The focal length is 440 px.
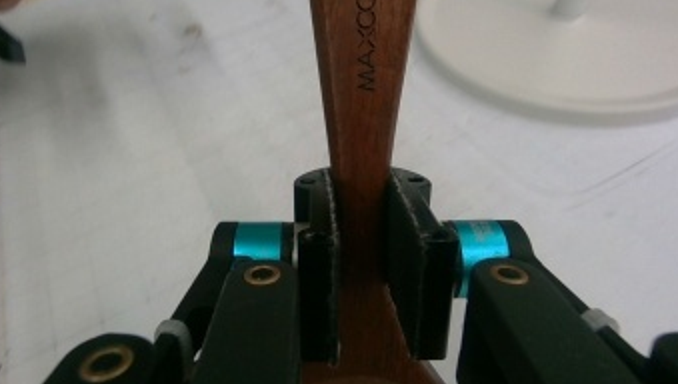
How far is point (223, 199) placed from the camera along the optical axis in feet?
0.81

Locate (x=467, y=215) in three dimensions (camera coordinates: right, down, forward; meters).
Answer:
(0.066, 0.012, 0.229)

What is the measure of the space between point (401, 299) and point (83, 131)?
290 millimetres

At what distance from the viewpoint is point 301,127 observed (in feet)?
0.91

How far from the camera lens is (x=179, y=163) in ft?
0.88

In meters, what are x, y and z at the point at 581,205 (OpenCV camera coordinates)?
(0.122, 0.007, 0.227)

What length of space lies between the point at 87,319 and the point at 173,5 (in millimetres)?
302

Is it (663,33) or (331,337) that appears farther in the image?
(663,33)

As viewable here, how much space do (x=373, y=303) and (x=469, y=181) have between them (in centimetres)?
15.9

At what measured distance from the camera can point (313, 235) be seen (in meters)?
0.08

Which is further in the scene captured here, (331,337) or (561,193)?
(561,193)

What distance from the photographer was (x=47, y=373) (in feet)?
0.63

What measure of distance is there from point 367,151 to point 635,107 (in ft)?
0.77

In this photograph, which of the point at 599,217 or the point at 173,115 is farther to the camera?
the point at 173,115

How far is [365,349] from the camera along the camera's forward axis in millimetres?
101

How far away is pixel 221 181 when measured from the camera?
0.26 m

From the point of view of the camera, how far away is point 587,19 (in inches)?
12.08

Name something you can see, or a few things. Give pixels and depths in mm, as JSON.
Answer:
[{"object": "spoon", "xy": [357, 101], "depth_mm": 84}]
